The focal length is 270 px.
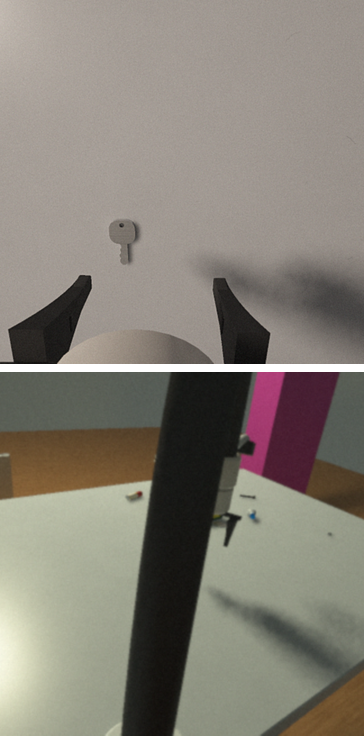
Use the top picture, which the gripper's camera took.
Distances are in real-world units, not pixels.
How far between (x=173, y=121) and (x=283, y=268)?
0.154 metres

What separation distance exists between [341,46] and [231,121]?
0.285 feet

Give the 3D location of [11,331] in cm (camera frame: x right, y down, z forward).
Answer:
(-6.0, 5.2, 9.5)

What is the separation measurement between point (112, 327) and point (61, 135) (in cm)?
17.5

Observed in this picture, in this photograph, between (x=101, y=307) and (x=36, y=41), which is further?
(x=101, y=307)

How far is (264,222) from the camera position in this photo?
22.0 centimetres

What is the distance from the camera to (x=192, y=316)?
0.246 meters

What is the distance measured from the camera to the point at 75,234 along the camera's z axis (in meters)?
0.221

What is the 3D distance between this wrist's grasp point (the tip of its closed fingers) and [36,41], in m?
0.172

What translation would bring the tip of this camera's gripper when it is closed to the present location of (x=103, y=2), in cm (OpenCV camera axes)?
(-3.4, -17.1, 2.3)

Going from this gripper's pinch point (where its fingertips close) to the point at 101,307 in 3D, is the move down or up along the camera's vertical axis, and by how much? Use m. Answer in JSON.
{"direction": "down", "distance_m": 0.056}

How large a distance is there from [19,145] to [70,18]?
95 millimetres

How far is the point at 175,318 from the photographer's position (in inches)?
9.70

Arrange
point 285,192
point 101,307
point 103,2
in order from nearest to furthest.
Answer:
1. point 103,2
2. point 285,192
3. point 101,307

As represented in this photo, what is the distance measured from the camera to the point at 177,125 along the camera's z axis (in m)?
0.197

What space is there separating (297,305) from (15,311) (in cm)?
25.1

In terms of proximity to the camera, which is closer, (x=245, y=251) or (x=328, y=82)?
(x=328, y=82)

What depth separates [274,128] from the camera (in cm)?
19.8

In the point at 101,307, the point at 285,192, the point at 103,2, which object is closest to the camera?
the point at 103,2

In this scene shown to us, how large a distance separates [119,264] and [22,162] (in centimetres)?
11.1

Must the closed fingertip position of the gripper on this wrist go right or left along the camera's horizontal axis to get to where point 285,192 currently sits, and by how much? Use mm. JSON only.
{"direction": "right", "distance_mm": 97}

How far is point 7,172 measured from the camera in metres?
0.206

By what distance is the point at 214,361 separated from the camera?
0.261 meters

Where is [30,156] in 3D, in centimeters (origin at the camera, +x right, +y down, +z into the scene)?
(-11.3, -1.9, 20.3)

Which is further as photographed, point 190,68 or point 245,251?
point 245,251

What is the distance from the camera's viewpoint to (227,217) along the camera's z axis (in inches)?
8.59

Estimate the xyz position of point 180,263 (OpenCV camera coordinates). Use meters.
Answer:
(-0.001, 0.068, 0.230)
